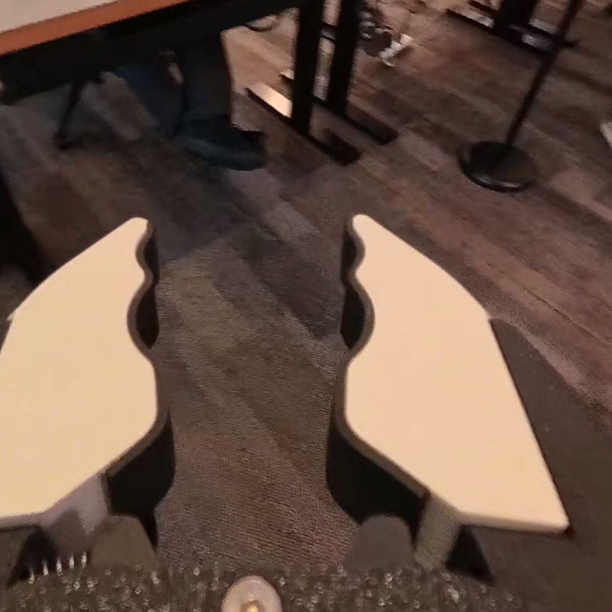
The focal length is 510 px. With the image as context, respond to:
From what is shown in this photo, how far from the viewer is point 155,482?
75 mm

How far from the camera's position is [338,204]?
1.587 meters

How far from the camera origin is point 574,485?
7.2 cm

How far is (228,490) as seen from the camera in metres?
1.074

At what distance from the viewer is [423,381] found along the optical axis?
8.4 cm

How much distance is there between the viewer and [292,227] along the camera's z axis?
1514mm

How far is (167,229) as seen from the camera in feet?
4.783

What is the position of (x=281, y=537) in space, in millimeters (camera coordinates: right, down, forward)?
(-61, 435, 1039)

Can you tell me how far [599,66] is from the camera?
2234mm

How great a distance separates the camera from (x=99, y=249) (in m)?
0.107
